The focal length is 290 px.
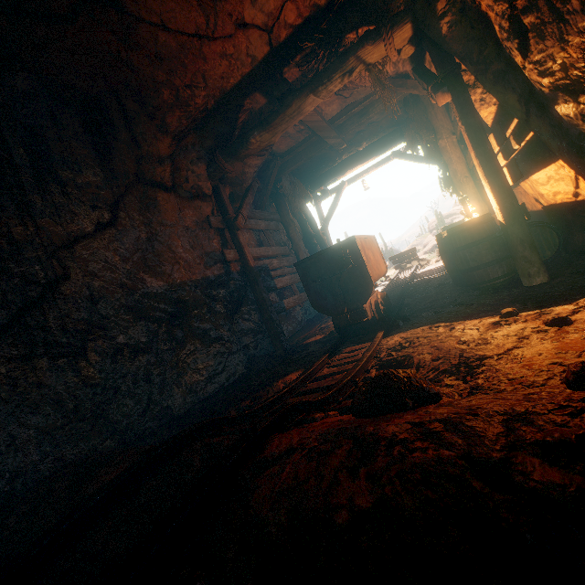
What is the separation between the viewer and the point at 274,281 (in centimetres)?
677

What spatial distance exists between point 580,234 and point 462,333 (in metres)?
3.03

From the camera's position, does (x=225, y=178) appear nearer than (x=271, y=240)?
Yes

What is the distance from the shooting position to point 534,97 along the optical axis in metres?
3.05

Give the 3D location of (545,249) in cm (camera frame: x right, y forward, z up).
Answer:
(363, 420, 61)

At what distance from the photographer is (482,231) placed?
4168 millimetres

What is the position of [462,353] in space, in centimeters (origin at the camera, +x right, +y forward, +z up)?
(142, 244, -51)

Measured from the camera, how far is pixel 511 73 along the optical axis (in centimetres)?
314

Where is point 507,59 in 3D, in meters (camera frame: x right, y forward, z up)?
(2.27, 3.09, 2.45)

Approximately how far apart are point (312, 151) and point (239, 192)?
2137mm

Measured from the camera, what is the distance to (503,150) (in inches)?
146

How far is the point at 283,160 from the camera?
7309 mm

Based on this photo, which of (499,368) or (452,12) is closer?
(499,368)

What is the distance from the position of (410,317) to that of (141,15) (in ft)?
17.3

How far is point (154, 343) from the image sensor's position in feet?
14.6

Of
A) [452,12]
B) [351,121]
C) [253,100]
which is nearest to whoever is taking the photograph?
[452,12]

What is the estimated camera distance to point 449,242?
4.63m

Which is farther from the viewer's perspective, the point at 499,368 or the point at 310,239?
the point at 310,239

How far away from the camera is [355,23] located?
162 inches

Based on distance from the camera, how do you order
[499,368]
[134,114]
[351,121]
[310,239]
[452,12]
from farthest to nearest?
[310,239]
[351,121]
[134,114]
[452,12]
[499,368]

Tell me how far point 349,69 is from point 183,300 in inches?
173

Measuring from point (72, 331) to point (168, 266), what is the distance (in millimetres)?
1838

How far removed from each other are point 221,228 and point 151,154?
1718 mm
